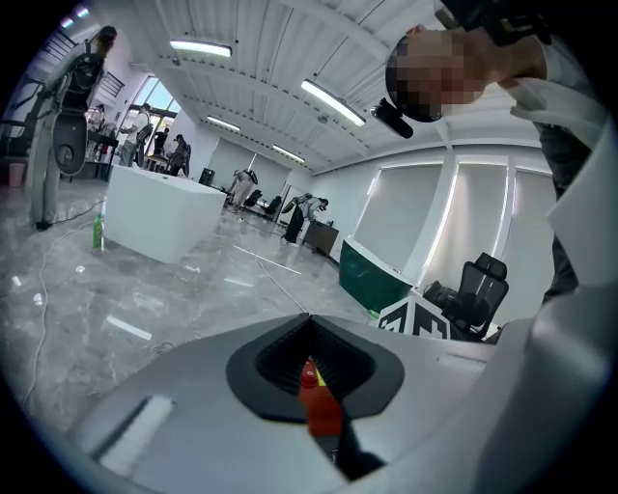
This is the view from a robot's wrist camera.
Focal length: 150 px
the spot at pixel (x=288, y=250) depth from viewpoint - 2.82 metres
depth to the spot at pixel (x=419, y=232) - 2.02 metres
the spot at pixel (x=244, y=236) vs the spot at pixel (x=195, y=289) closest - the spot at pixel (x=195, y=289)
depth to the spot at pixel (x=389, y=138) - 2.37 metres
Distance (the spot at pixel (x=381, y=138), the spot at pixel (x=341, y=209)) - 2.02 metres
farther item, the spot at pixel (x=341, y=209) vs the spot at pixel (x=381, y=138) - the spot at pixel (x=341, y=209)
